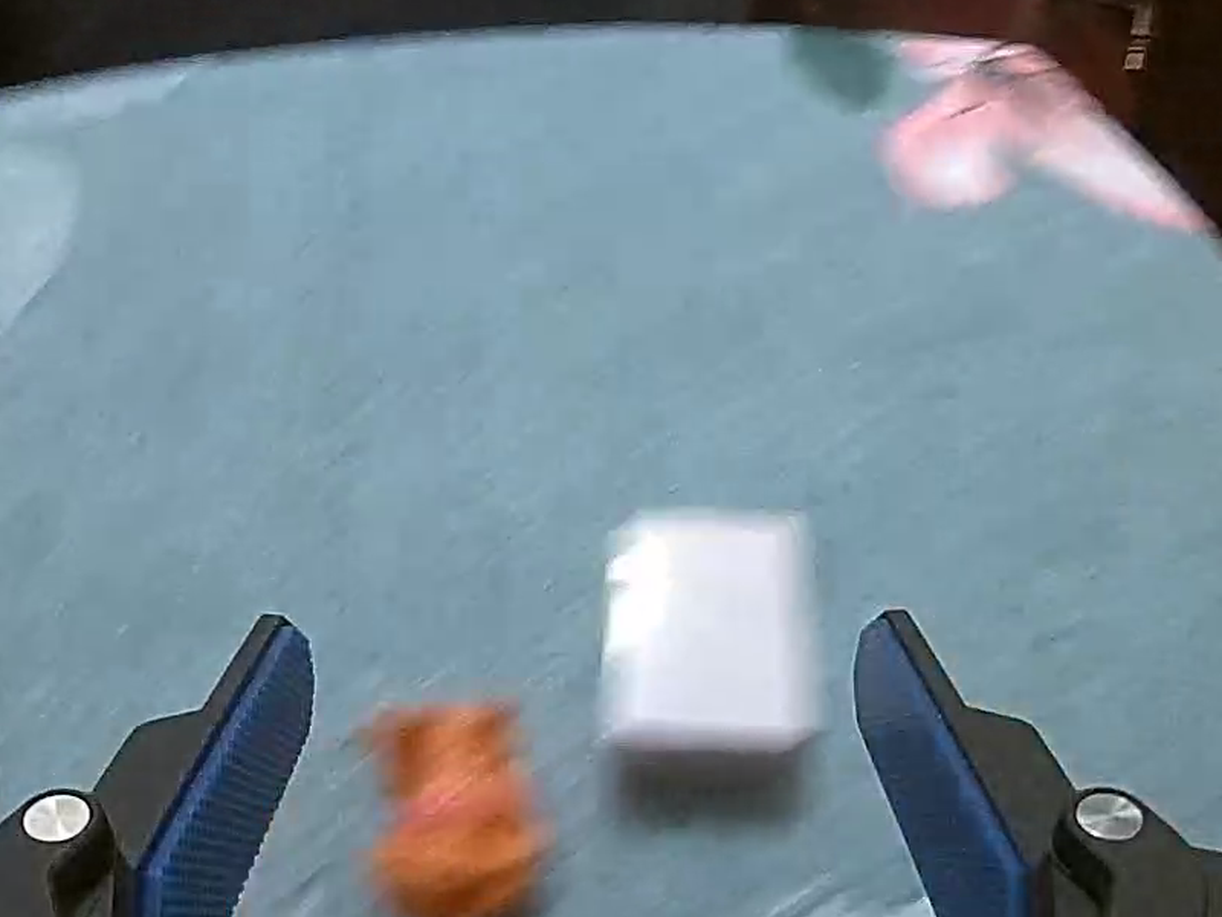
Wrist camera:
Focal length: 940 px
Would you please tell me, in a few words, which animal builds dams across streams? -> The beaver
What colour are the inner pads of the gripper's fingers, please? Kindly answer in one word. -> Blue
which one is more distant the thing at pixel (365,373) or the white flat box at pixel (712,648) -> the thing at pixel (365,373)
will need to grip the white flat box at pixel (712,648), how wide is it -> 0.04 meters
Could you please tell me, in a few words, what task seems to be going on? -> Picking up a small object
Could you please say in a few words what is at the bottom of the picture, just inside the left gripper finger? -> A blurry orange object
